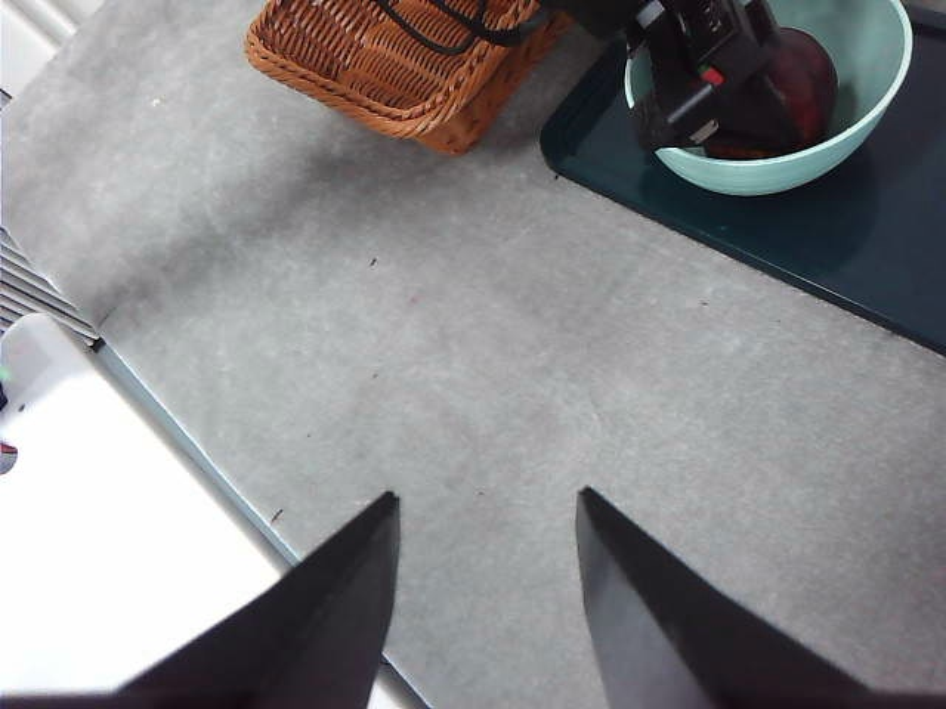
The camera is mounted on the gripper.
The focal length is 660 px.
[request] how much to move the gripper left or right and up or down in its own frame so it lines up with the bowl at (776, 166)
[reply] Right: 12.3 centimeters, up: 4.3 centimeters.
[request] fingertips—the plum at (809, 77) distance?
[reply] Approximately 26.4 centimeters.
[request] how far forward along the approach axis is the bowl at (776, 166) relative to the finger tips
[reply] Approximately 18.8 centimeters.
